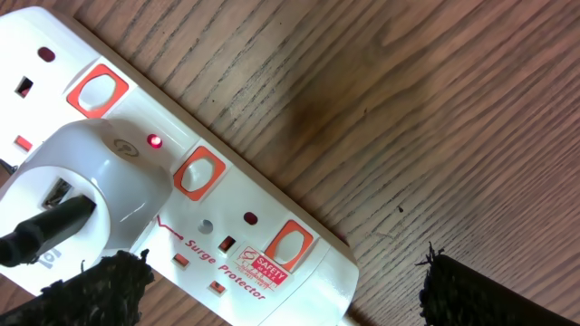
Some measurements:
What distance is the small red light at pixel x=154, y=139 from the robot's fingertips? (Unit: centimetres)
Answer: I'd put it at 8.1 centimetres.
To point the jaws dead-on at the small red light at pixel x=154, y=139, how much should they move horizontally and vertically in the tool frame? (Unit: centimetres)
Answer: Go 5.9 centimetres to the left and 2.6 centimetres up.
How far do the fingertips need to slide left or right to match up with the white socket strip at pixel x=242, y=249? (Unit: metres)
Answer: Something like 0.021 metres to the left.
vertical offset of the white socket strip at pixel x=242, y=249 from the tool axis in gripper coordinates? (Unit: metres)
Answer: It's 0.025 metres down.
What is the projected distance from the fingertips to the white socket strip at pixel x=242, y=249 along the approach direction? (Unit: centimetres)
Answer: 3.8 centimetres or so.
